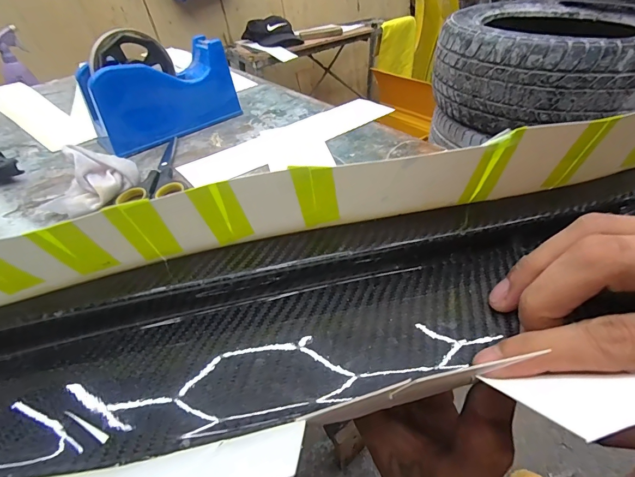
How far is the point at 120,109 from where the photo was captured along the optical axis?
368mm

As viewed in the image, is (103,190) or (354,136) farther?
(354,136)

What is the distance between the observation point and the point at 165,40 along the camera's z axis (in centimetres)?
136.3

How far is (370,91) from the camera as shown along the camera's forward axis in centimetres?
202.0

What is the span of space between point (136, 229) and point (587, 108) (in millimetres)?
977

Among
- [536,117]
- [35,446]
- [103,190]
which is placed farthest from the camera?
[536,117]

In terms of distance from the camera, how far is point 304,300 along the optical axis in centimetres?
18.1

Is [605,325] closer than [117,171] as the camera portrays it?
Yes

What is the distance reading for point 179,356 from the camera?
0.537 ft

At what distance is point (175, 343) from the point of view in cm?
16.9

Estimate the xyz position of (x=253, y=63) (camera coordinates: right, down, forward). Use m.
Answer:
(-0.229, -0.623, 1.276)

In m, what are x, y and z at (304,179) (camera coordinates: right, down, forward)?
(-0.006, -0.026, 0.158)

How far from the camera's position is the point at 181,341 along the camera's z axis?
0.170 metres

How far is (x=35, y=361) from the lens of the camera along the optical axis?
17.1cm

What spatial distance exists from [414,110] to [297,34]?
0.579 metres

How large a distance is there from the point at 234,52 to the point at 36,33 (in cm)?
62.3

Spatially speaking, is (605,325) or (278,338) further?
(278,338)

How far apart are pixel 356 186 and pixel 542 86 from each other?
2.838ft

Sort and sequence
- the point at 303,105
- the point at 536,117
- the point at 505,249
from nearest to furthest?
the point at 505,249, the point at 303,105, the point at 536,117

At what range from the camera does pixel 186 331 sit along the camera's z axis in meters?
0.174

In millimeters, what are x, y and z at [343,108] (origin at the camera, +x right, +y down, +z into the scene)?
(32, -159, 442)

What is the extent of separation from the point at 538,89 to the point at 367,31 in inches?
35.76

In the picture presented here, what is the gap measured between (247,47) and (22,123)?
105.3cm
